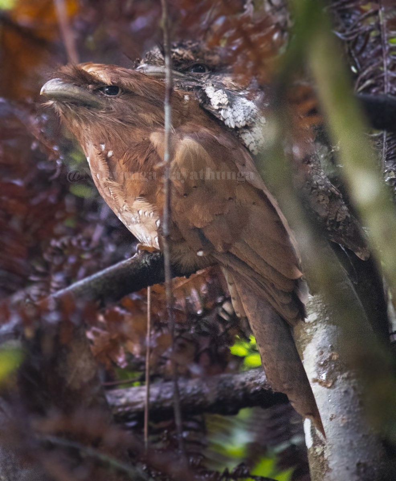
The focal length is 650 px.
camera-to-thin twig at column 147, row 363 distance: 13 in
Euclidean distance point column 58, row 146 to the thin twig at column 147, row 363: 5 in
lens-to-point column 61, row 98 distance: 13 in
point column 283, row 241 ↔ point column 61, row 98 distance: 5 in
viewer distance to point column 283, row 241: 12 in
